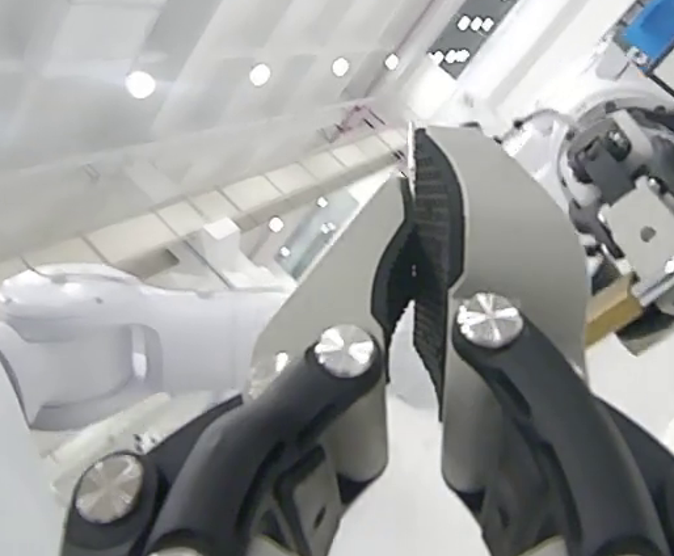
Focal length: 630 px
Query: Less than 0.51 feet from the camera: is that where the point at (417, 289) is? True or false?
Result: true
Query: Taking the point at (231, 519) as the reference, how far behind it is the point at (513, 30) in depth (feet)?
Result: about 17.7 feet
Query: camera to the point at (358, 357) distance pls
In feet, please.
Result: about 0.3 feet
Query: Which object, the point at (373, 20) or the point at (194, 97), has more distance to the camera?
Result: the point at (373, 20)
